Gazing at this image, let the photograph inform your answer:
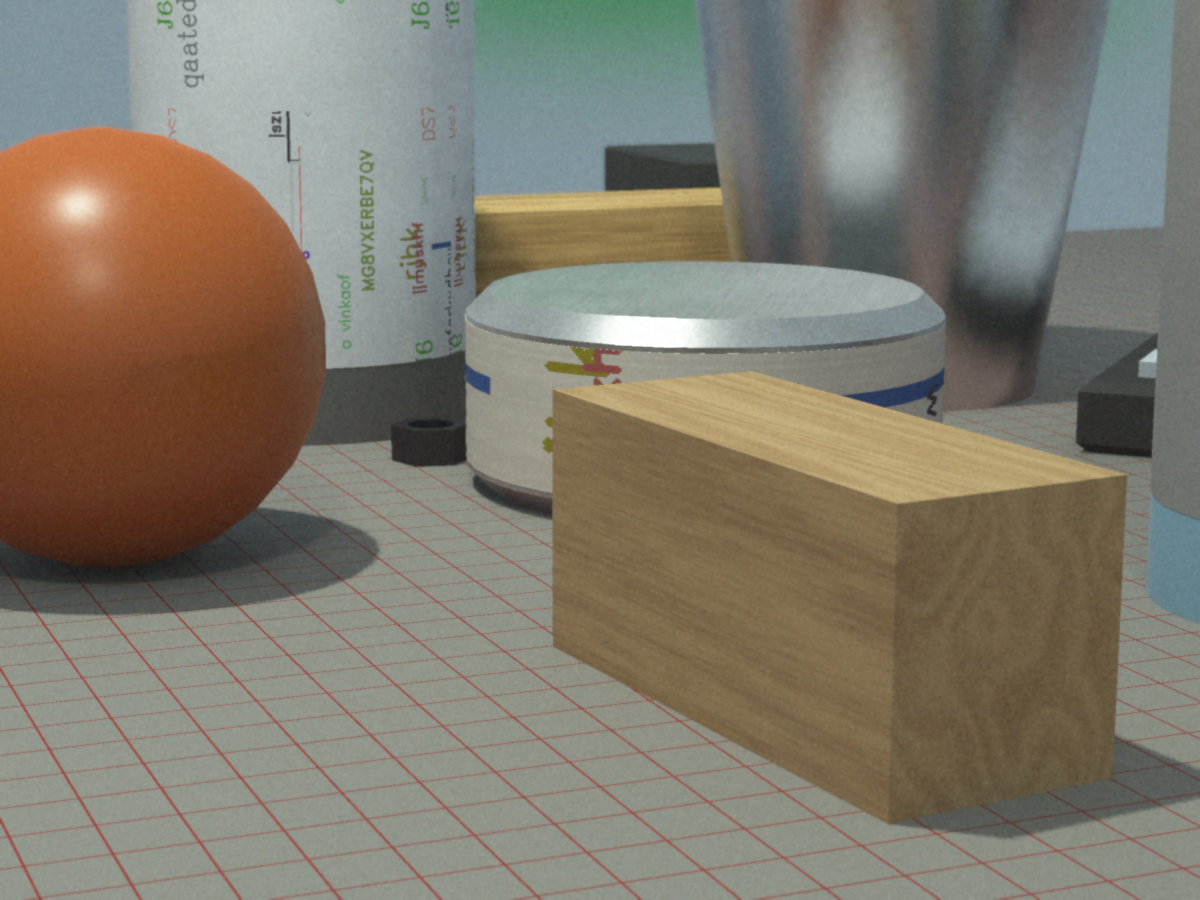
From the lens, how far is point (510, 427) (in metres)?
0.405

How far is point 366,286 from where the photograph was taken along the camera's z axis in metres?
0.460

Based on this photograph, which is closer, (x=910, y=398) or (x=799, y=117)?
(x=910, y=398)

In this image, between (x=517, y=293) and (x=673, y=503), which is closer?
(x=673, y=503)

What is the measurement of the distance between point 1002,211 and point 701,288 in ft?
0.304

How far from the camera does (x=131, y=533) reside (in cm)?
35.0

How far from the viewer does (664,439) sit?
0.295 meters

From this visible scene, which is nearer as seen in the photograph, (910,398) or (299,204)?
(910,398)

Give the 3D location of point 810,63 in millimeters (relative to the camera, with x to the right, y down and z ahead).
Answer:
(42, -77, 481)

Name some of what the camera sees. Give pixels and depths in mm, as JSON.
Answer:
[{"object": "nut", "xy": [429, 441], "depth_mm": 443}]

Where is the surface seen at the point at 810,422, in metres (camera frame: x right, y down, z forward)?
(0.026, -0.003, 0.298)

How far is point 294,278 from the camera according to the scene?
1.171 feet

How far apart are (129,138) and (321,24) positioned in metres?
0.100

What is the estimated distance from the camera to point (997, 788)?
0.876ft

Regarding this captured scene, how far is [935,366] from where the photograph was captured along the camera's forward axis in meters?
0.412

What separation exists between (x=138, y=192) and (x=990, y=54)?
199 mm

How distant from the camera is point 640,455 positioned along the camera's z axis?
0.988 feet
